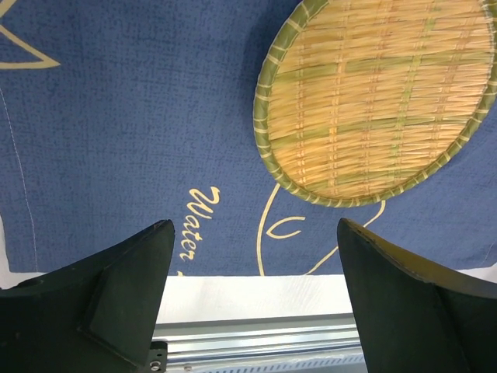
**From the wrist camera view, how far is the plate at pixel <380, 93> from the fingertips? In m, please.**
0.143

